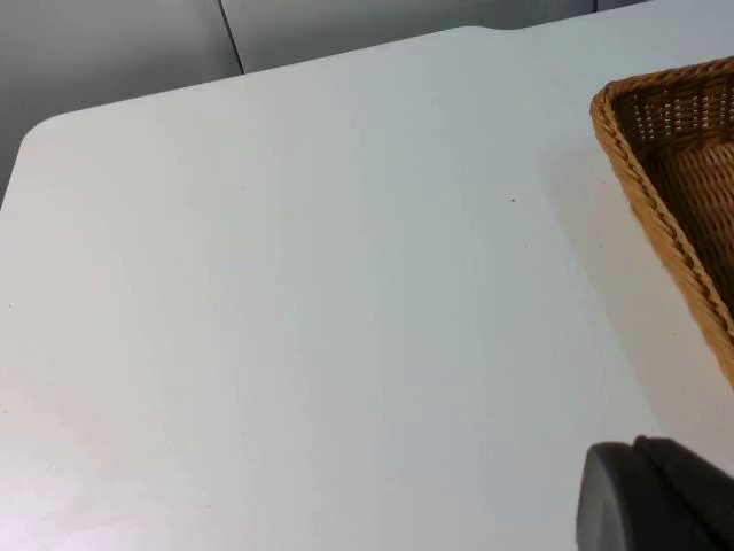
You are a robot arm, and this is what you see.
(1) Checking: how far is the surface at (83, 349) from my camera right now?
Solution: ~20.8 in.
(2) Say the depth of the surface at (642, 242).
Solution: ~20.2 in.
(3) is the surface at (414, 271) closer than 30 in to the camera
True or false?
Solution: True.
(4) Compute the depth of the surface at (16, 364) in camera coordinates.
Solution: ~20.9 in.
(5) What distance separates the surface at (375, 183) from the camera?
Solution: ~23.8 in.
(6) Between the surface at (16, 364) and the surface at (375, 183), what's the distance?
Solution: ~12.4 in.
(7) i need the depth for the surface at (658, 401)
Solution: ~16.9 in.
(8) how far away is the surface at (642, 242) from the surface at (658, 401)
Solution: ~5.2 in.
